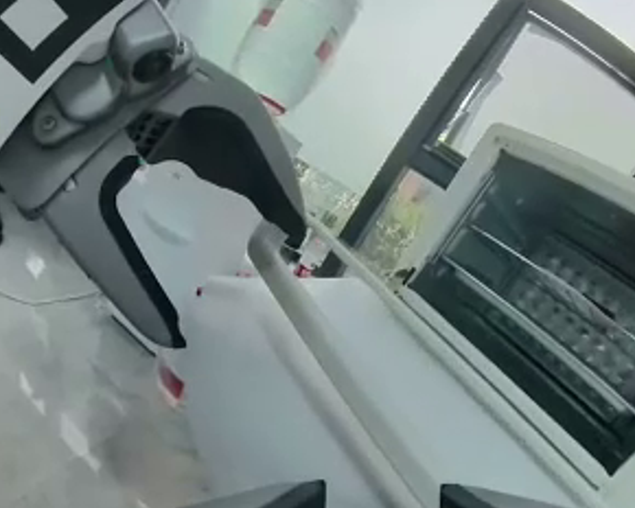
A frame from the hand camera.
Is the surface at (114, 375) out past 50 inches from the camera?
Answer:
No
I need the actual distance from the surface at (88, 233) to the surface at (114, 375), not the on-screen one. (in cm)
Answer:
87.2 centimeters
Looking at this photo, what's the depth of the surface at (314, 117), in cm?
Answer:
142.6 centimeters
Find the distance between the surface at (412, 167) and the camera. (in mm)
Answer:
1259 millimeters
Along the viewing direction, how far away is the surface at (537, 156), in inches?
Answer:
12.2 inches
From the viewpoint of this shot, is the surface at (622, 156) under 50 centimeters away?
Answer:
No
